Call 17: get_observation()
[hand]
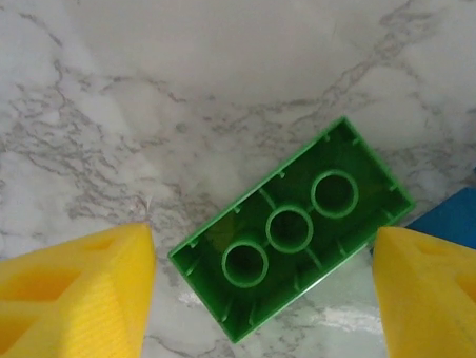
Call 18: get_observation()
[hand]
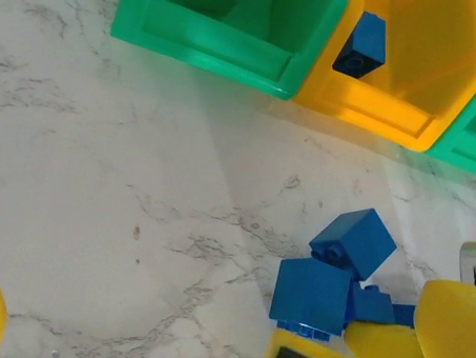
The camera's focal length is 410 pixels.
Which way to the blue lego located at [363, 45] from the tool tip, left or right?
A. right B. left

A.

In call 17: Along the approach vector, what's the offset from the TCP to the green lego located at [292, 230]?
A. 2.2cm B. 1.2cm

A.

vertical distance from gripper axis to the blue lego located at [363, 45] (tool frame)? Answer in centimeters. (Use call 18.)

0.5cm up

